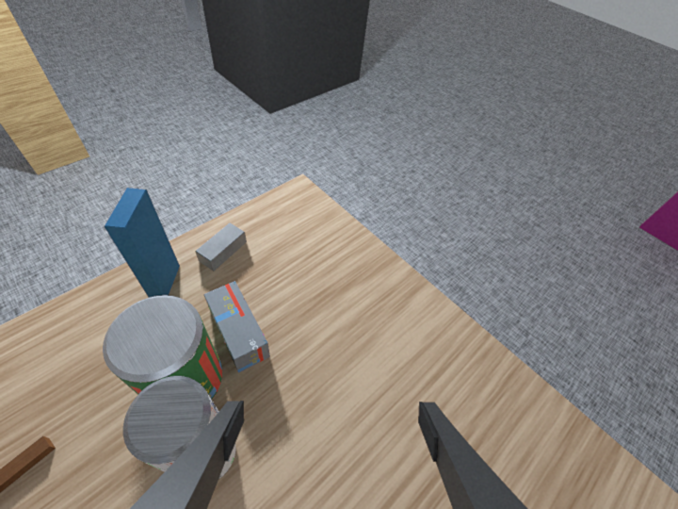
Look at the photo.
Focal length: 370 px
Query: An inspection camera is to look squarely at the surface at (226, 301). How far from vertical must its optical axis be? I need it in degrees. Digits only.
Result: 0
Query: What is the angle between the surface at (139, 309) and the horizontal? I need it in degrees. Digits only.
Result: 1
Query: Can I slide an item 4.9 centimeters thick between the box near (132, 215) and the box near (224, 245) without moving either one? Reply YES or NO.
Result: NO
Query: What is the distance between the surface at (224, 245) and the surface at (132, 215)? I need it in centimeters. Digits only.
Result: 13.2
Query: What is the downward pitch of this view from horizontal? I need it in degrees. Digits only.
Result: 52
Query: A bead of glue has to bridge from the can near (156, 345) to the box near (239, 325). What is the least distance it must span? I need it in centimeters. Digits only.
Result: 1.2
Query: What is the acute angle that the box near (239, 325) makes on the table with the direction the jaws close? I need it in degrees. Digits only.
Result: 58
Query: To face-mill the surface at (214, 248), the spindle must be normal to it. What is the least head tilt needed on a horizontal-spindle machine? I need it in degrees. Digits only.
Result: 90
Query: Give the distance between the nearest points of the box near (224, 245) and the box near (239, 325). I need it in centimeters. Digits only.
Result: 5.0
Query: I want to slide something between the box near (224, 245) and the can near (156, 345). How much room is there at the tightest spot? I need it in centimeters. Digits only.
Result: 9.8
